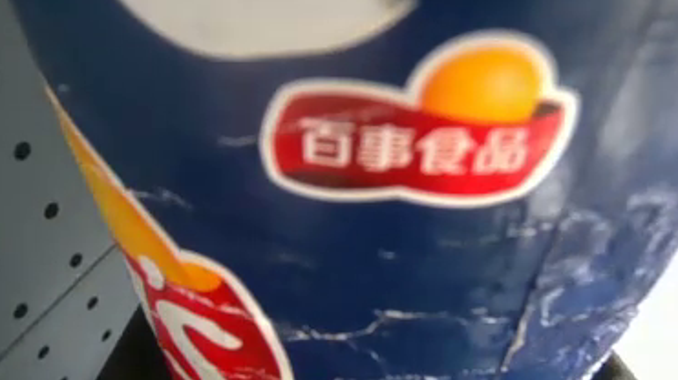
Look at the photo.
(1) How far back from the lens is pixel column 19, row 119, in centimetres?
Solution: 15.3 cm
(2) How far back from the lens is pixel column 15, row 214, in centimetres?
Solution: 16.3 cm
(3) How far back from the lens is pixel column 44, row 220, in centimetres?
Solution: 17.4 cm
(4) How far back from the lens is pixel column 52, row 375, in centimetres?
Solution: 20.3 cm
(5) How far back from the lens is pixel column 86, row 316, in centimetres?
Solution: 20.9 cm
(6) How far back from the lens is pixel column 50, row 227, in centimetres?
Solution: 17.7 cm
